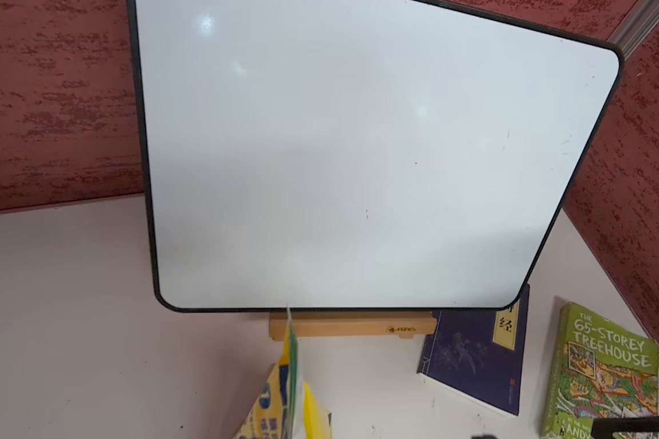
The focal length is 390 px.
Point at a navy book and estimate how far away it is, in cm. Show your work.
Pixel: (473, 366)
Edges: (424, 341), (524, 350)
Apparent size = sqrt((524 - 424)^2 + (350 - 341)^2) = 100 px
Actual size ≈ 13.8 cm
Depth = focal length * actual size / apparent size = 390 * 13.8 / 100 = 53.8 cm
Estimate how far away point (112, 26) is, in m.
0.345
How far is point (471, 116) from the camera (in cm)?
35.4
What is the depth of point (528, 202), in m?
0.421
